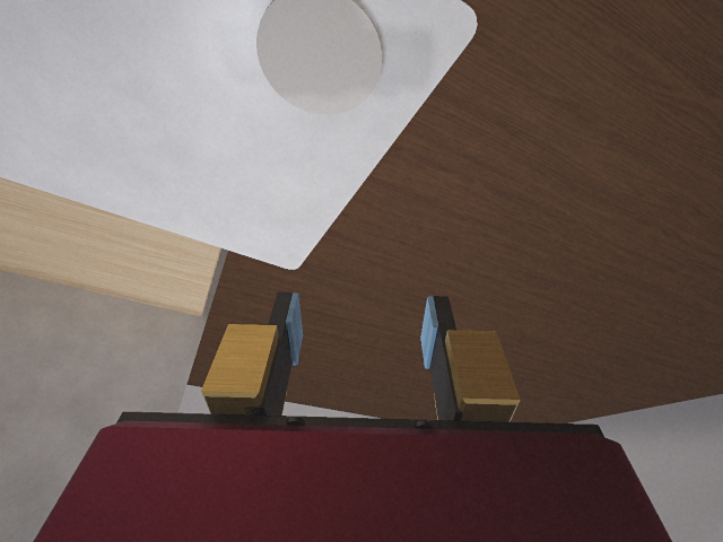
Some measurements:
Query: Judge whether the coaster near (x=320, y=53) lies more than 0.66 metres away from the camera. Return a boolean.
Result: false
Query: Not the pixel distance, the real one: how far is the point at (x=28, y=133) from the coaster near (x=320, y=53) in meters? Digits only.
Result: 0.301
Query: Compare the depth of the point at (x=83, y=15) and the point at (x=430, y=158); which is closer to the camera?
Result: point at (x=83, y=15)
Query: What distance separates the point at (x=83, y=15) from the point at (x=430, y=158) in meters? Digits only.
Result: 1.236
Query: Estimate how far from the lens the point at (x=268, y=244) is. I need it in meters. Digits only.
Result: 0.492
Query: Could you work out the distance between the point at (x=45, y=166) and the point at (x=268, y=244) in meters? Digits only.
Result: 0.242
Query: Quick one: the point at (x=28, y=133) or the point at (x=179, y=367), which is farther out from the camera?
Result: point at (x=179, y=367)
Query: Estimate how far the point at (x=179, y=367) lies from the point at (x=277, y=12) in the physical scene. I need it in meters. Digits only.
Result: 0.566
